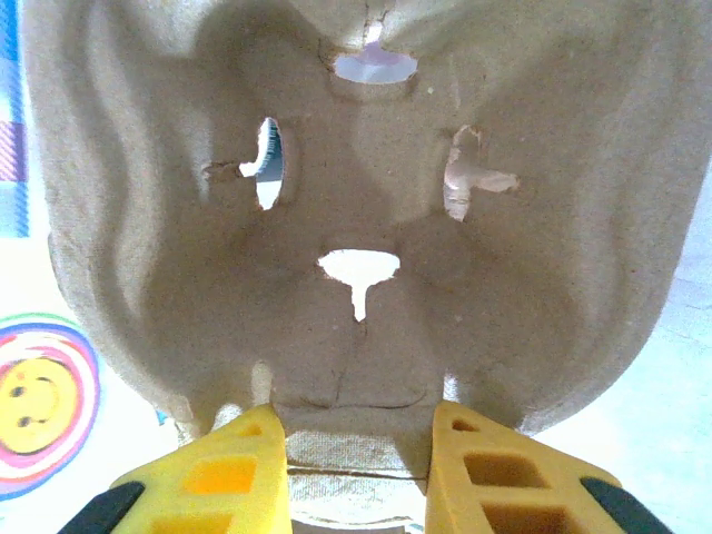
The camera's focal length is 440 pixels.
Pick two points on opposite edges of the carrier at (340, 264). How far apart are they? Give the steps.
True size ≈ 10.3 cm
Opposite edges: (53, 264), (675, 264)
Apparent size = 675 − 53 = 622 px
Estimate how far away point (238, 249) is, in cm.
10.9
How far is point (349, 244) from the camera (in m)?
0.12
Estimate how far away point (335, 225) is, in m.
0.12
